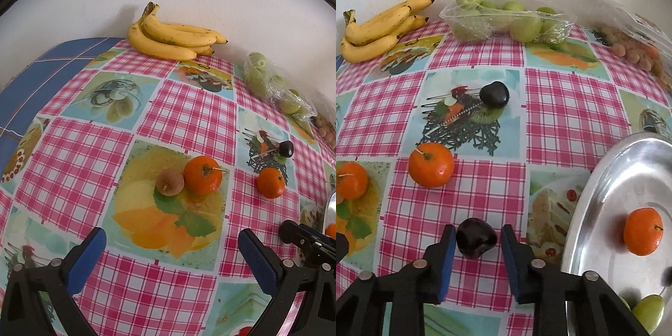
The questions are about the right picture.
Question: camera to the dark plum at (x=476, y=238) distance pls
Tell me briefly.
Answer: Depth: 4.5 inches.

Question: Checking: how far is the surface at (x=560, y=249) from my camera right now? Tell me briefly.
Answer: Its depth is about 5.1 inches.

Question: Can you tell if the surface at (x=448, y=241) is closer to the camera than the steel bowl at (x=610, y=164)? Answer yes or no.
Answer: yes

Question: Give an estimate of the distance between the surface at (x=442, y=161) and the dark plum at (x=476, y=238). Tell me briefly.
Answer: It comes to 2.4 inches.

